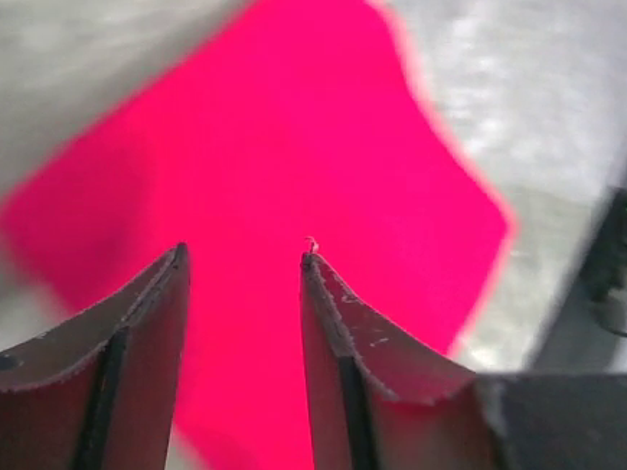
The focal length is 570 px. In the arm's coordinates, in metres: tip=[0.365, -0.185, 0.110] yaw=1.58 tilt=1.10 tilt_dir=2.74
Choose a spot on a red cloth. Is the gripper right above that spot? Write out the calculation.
Red cloth: at (286, 134)
Spot straight below the gripper: (110, 254)
Error right in the image: about 0.081 m
Error up in the image: about 0.056 m
Image right, in the arm's axes = (cos(yaw), sin(yaw)) = (cos(1.58), sin(1.58)) = (-0.009, 1.000)
Image up, in the arm's axes = (-sin(yaw), cos(yaw)) = (-1.000, -0.009)
Move = error right * image right + error up * image up = 0.081 * (-0.009, 1.000) + 0.056 * (-1.000, -0.009) = (-0.057, 0.080) m
Target = tip + move = (0.365, -0.185) + (-0.057, 0.080) = (0.308, -0.105) m
Distance to move = sqrt((-0.057)^2 + 0.080^2) = 0.098 m
Lined up (within 0.02 m)? 0.098 >= 0.02, so no
